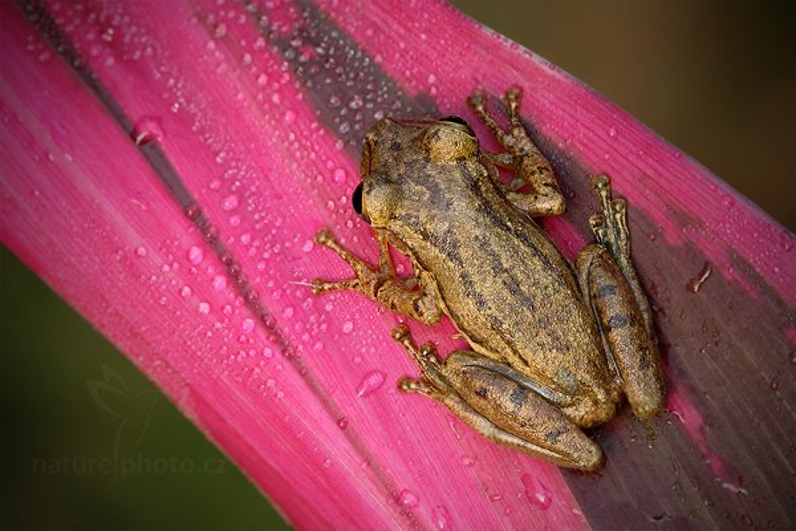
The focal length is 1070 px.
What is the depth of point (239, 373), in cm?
11.0
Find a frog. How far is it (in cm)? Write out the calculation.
Location: (503, 283)
Opposite edges: (384, 118), (604, 461)
Size in the image = √((604 − 384)² + (461 − 118)²) = 407 px
Real size ≈ 4.5 cm
Distance = focal length × real size ÷ size in the image = 1070 × 4.5 ÷ 407 = 11.8 cm
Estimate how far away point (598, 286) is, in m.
0.119
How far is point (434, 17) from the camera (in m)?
0.114
